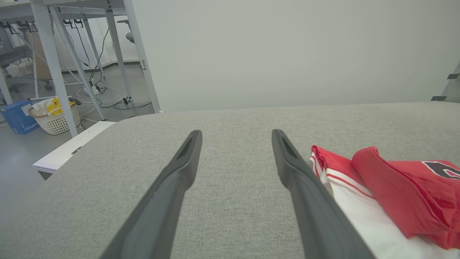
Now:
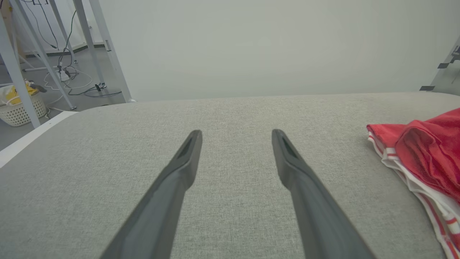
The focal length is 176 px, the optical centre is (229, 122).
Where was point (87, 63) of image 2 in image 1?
[114, 79]
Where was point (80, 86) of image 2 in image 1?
[109, 100]
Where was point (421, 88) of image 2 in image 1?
[432, 98]
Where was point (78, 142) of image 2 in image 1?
[129, 142]
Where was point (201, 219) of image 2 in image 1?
[232, 196]
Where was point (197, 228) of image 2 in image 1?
[230, 202]
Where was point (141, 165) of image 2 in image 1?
hidden
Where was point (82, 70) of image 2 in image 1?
[110, 85]
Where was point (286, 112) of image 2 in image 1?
[298, 120]
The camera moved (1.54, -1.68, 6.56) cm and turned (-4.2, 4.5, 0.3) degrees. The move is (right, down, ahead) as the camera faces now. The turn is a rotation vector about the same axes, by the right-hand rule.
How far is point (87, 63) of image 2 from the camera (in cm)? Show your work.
Match in image 1: (114, 79)
Lens distortion: small
Without the rotation = (114, 79) rotated by (4.2, -4.5, -0.3) degrees = (90, 63)
Parallax in x = 90 - 87 = 3 px, too small to triangulate
Depth by eye ≈ 201.4 cm
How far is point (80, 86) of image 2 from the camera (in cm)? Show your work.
Match in image 1: (109, 100)
Lens distortion: too large to triangulate
Depth by eye ≈ 147.8 cm
